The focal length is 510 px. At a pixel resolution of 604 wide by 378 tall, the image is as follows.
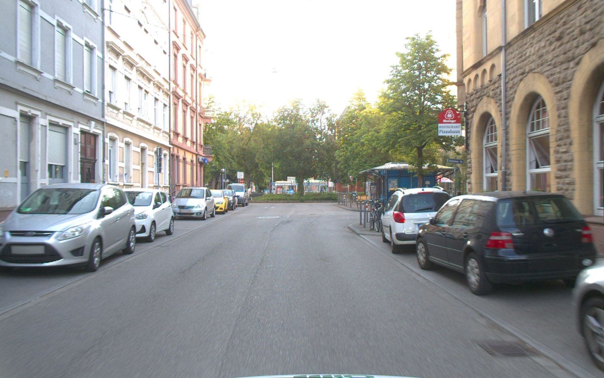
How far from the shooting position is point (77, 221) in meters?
9.29

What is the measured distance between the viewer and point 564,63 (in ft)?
38.6

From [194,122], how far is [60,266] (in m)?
39.0

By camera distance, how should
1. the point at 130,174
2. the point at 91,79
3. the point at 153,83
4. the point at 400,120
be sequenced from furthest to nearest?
the point at 400,120 > the point at 153,83 > the point at 130,174 > the point at 91,79

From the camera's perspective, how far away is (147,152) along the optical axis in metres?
30.9

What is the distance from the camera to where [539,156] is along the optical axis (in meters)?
14.3

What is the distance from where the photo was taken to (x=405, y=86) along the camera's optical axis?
35.3 meters

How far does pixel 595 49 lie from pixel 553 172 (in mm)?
2941

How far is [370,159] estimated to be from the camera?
4659 cm

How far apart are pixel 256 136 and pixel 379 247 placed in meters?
50.1

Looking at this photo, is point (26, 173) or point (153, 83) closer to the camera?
point (26, 173)

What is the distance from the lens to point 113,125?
24.4 metres

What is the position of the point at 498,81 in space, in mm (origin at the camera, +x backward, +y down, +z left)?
(-15536, -3047, -5861)

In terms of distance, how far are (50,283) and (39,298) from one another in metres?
1.19

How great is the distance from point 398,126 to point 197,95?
22.2m

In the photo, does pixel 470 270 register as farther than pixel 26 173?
No

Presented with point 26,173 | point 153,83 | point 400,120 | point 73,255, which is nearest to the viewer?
point 73,255

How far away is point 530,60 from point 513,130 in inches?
78.4

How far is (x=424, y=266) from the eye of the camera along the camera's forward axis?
9.97 m

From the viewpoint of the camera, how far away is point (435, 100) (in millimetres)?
32164

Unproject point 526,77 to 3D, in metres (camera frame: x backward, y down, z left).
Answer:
(-13.74, -2.78, -5.93)

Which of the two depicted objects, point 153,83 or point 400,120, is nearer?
point 153,83

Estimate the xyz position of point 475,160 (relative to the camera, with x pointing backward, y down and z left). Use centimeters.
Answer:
(-1762, -84, -585)
